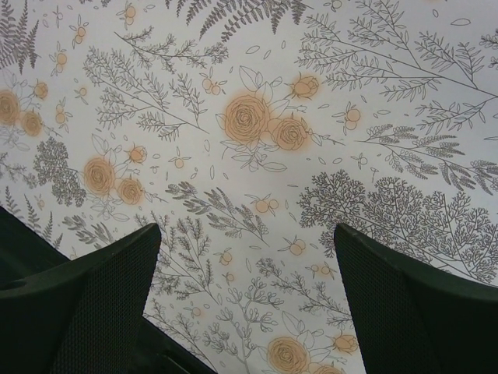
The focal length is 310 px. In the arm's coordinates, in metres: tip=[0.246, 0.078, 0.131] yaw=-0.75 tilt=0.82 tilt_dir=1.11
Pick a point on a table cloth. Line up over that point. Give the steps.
Table cloth: pixel (244, 125)
Spot straight below the gripper: (288, 199)
Gap right in the image ≈ -0.039 m
Gap up in the image ≈ 0.064 m
Image right, in the arm's axes = (cos(yaw), sin(yaw)) = (cos(-0.75), sin(-0.75)) = (0.732, -0.682)
Image up, in the arm's axes = (-sin(yaw), cos(yaw)) = (0.682, 0.732)
Move = gap right · image right + gap up · image up = -0.039 · (0.732, -0.682) + 0.064 · (0.682, 0.732) = (0.015, 0.073) m
New position = tip + move = (0.246, 0.078) + (0.015, 0.073) = (0.261, 0.151) m
Distance to move = √(0.015² + 0.073²) = 0.075 m
Lined up already (within 0.02 m)? 0.075 ≥ 0.02, so no
